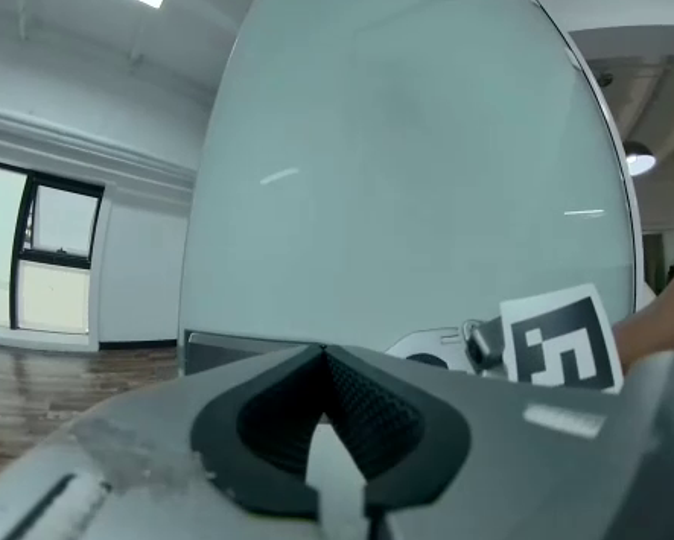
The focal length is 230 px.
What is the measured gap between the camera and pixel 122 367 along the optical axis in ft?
4.907

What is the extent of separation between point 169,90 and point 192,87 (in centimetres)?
30.7

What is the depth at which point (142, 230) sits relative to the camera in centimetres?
184.3

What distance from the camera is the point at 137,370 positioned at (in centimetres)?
156.4

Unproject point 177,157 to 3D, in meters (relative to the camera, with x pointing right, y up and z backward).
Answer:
(-1.726, 1.166, -1.922)

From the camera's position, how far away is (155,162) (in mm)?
1740

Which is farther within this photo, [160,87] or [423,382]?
[160,87]

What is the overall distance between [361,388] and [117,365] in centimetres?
251.3

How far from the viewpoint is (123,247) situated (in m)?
1.719

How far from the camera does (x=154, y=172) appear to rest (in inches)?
71.71

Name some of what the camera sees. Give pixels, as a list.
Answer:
- door (400, 168)

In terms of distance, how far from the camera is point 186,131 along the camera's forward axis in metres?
1.943

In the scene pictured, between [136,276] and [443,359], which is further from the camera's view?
[136,276]

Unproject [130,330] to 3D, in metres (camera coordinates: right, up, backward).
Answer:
(-2.045, -0.715, -1.815)

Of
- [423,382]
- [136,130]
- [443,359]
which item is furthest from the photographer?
[136,130]

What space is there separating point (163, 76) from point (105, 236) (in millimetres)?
1918

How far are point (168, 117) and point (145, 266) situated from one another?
1.659 metres

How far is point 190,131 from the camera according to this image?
1.984 meters
